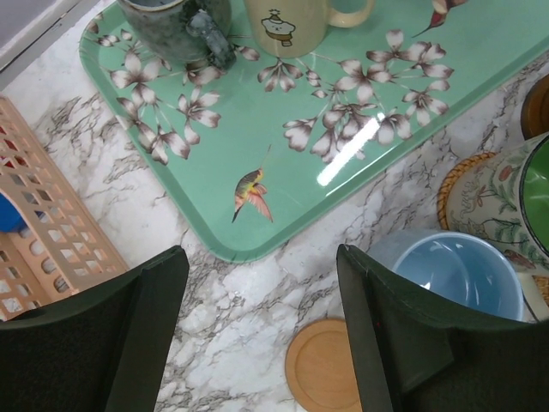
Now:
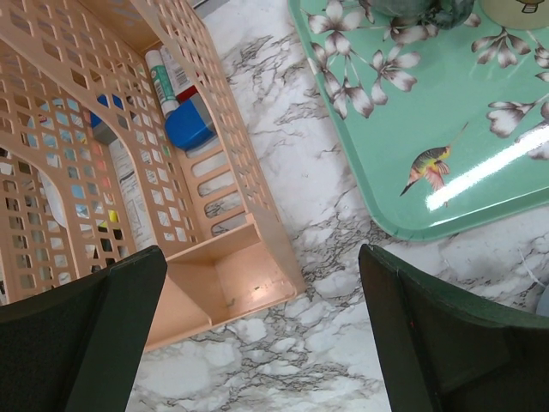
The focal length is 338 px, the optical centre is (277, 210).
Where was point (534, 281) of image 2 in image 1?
hidden
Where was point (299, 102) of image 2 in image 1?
[122, 157]
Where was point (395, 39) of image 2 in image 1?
[194, 82]
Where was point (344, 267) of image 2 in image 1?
[202, 300]
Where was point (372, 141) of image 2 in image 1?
[196, 179]
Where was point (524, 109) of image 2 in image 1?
[310, 123]
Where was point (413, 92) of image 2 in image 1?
[220, 126]
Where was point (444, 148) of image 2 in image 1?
[258, 171]
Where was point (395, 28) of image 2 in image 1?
[191, 72]
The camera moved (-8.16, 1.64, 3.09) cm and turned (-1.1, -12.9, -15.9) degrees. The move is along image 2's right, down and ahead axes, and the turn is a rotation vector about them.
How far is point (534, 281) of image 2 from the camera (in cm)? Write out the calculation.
In image 1: hidden, so can't triangulate
Estimated depth ≈ 26.9 cm
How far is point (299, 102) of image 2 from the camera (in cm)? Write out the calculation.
In image 1: (122, 157)
Lens distortion: small
Without the rotation = (122, 157) rotated by (1.1, 12.9, 15.9) degrees = (225, 126)
Shift in x = 225 - 299 = -74 px
Pixels from centre = 225 - 277 = -52 px
Depth = (focal length × move right - pixels from centre × move ahead) / shift = (338 × (-8.16) - (-52) × 3.09) / (-74) = (-2758.08 - (-160.68)) / (-74) = -2597.4 / (-74) = 35.1 cm
